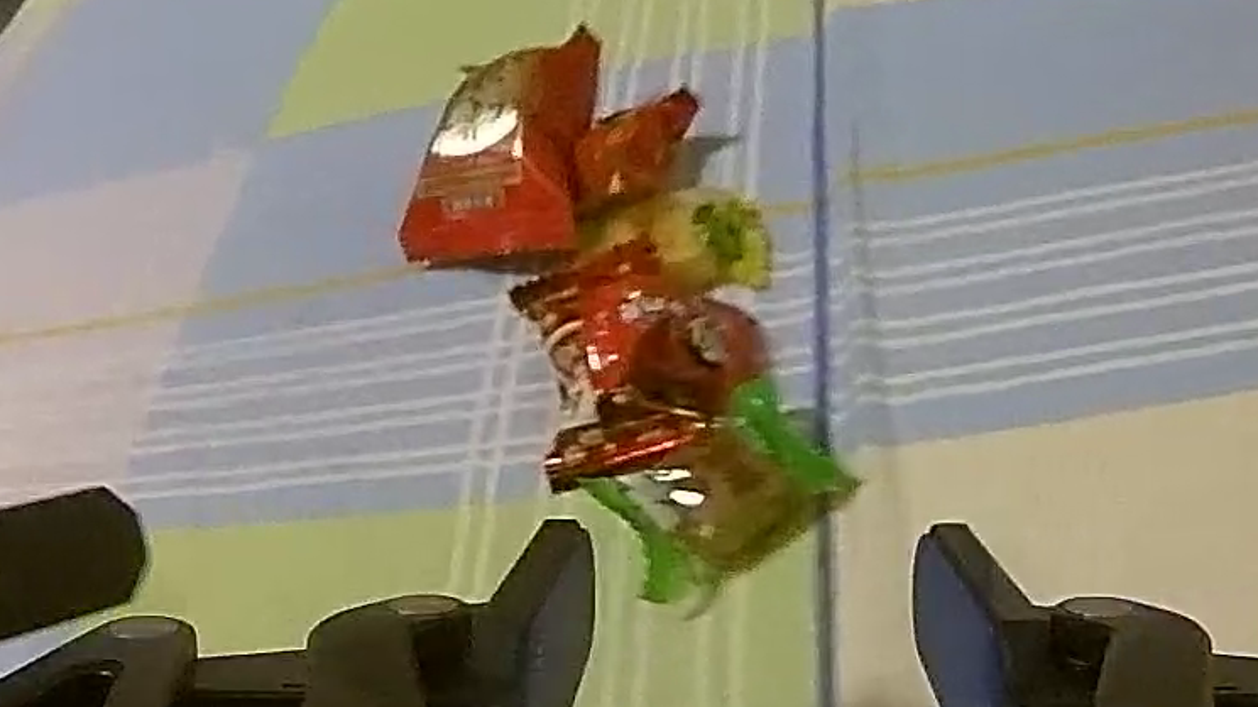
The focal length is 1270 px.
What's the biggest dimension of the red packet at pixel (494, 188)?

5.3 centimeters

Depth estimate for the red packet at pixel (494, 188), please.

29.7 centimeters

